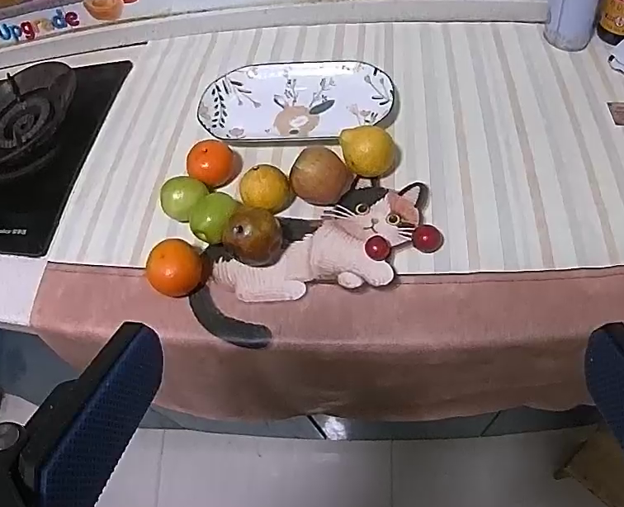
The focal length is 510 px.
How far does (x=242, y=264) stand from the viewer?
1.924ft

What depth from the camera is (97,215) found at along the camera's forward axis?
65.8 cm

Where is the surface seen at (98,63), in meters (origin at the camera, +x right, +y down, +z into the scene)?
(-0.412, -0.341, 0.856)

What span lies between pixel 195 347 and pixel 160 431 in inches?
33.92

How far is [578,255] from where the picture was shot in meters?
0.525

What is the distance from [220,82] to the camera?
0.728 m

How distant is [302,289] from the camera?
0.559 meters

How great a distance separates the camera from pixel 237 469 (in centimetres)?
120.0

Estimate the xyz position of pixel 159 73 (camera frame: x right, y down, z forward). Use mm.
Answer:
(-266, -295, 805)

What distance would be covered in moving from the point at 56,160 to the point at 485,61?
2.268ft

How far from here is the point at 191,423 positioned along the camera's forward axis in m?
1.136

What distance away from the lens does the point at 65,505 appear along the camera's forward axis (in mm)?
79

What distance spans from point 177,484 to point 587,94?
1250mm

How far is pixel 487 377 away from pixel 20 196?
70.2 cm

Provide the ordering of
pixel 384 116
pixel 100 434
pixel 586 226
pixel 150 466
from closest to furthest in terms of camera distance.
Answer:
1. pixel 100 434
2. pixel 586 226
3. pixel 384 116
4. pixel 150 466

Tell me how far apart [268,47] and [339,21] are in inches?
5.20

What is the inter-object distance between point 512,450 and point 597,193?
32.12 inches

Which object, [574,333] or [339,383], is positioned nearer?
[574,333]

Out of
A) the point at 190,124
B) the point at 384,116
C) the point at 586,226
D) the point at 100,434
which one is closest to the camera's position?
the point at 100,434

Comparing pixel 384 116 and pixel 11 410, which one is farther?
pixel 11 410

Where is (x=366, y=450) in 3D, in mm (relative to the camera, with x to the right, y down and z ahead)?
(120, 487, 1187)

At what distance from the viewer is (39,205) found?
26.82 inches

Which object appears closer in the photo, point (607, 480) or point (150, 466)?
point (607, 480)
